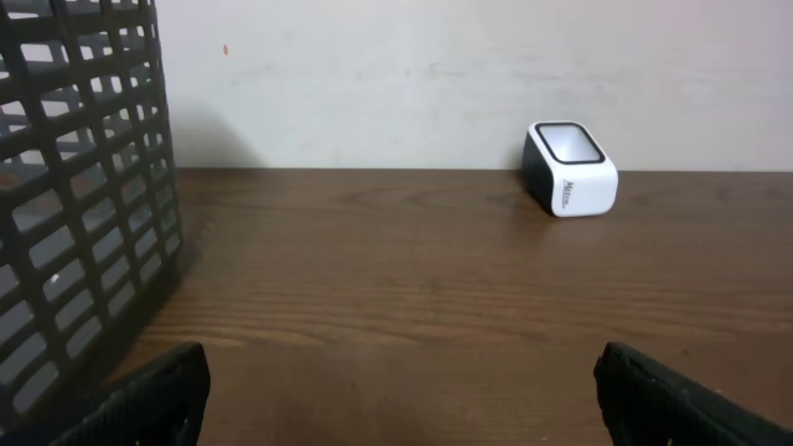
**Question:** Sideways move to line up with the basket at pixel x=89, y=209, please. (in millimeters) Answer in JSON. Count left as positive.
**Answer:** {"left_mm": 190}

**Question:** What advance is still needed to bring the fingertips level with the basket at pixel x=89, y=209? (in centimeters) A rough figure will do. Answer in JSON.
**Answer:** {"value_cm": 15}

